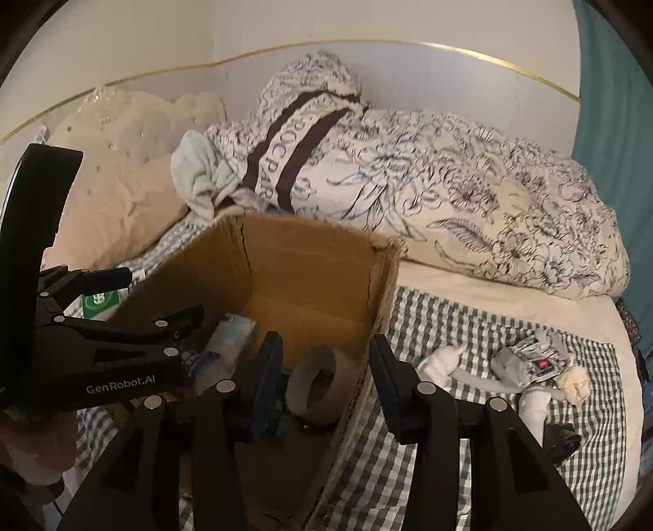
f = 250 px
Operator: Any idea how far the white bottle located at (443, 362) is from the tape roll located at (316, 382)? A rough figure will do. Reply in plain English.
Robot: Straight line: 15 cm.
Operator: I need the actual distance from the spot at pixel (395, 190) to the grey packet located at (531, 362), not the on-screen one. A rough figure will do. Reply in plain English.
Robot: Roughly 36 cm in a straight line.
Operator: Tell me whether the tape roll located at (316, 382) is closer to the camera than the spot at pixel (423, 333).
Robot: Yes
Operator: what depth is the grey packet located at (531, 362) at
A rough figure will do. Reply in plain English.
Robot: Looks like 24 cm.
Operator: Work out how far the white bottle located at (443, 362) is from the camera's viewpoint. A rough figure will do. Reply in plain English.
Robot: I'd estimate 27 cm.
